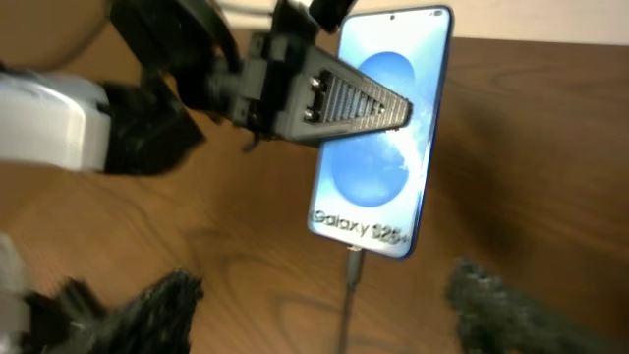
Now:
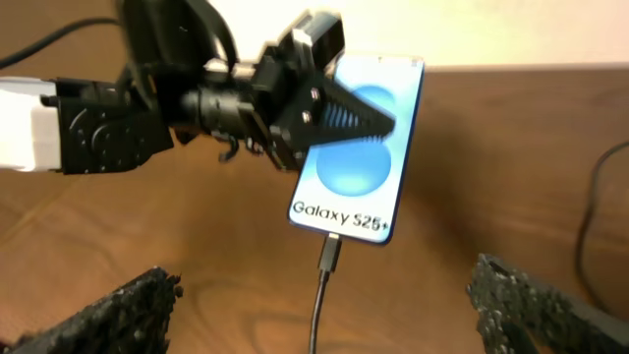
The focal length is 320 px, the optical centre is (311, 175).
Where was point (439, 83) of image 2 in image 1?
[507, 54]
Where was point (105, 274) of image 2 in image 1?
[140, 233]
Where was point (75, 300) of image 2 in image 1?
[112, 254]
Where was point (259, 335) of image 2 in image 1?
[286, 317]
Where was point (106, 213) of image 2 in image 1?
hidden
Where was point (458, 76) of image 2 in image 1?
[531, 47]
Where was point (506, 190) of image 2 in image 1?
[575, 194]
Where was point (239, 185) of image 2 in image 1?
[272, 154]
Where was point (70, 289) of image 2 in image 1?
[108, 243]
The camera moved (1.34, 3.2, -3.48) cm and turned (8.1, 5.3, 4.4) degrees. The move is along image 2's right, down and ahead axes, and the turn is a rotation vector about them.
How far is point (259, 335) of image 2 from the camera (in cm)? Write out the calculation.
In image 1: (286, 317)
Lens distortion: small
Without the rotation = (286, 317) rotated by (-8.1, -5.3, -4.4) degrees = (267, 380)
Disparity in y = 380 - 335 = 45 px
Pixels from centre = 380 - 175 = 205 px
Depth = (focal length * move down - pixels from centre * move ahead) / disparity = (320 * 3.2 - 205 * (-3.48)) / 45 = (1024 - (-713.4)) / 45 = 1737.4 / 45 = 38.6 cm
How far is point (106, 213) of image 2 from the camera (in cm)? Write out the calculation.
In image 1: hidden, so can't triangulate
Depth by eye ~ 67.4 cm
